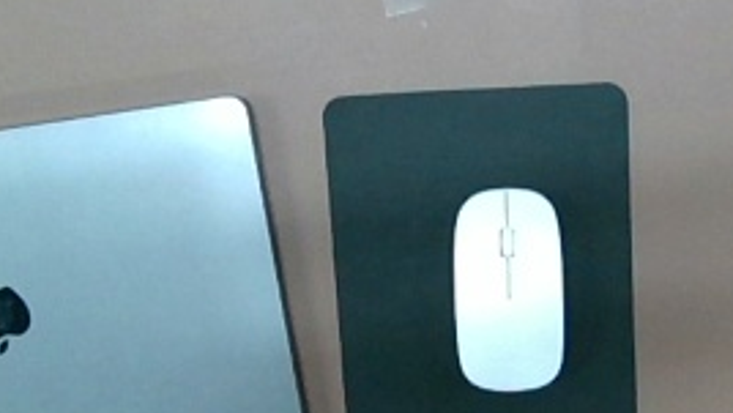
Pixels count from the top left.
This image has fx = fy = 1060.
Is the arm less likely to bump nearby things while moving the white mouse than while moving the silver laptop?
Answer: Yes.
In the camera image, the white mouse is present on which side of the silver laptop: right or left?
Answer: Right.
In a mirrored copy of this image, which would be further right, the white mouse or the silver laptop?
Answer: The silver laptop.
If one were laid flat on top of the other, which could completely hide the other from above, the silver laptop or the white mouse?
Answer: The silver laptop.
